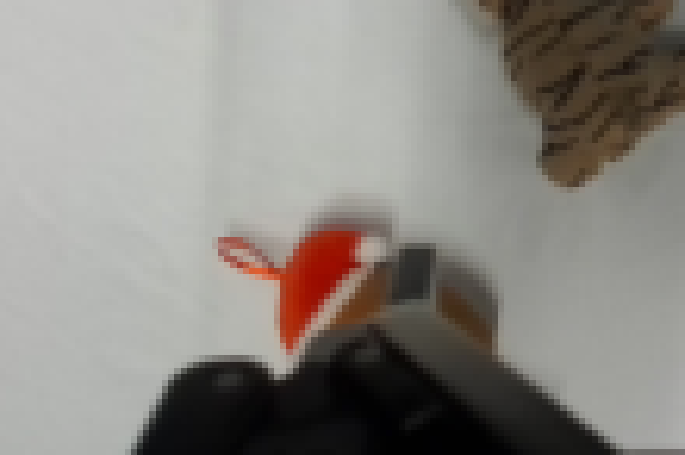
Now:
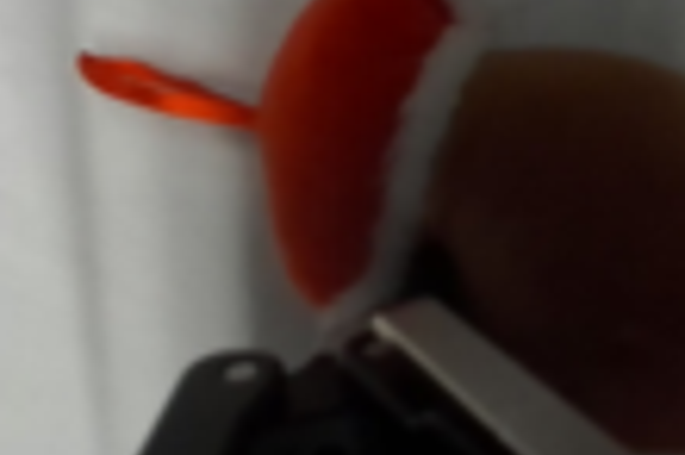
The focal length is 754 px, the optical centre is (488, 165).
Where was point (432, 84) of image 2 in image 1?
[340, 280]
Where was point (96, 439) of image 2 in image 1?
hidden
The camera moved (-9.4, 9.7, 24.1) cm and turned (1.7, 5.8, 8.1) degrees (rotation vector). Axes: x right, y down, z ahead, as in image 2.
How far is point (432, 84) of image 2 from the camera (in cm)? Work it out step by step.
In image 1: (340, 280)
Lens distortion: small
Without the rotation = (340, 280) rotated by (-1.7, -5.8, -8.1) degrees = (278, 332)
Parallax in y = 332 − 84 = 248 px
Pixels from centre = 332 − 165 = 167 px
Depth = (focal length × move down − pixels from centre × move ahead) / parallax = (754 × 9.7 − 167 × 24.1) / 248 = (7313.8 − 4024.7) / 248 = 3289.1 / 248 = 13.3 cm
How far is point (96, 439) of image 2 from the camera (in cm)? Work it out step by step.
In image 1: hidden, so can't triangulate
Estimated depth ≈ 18.8 cm
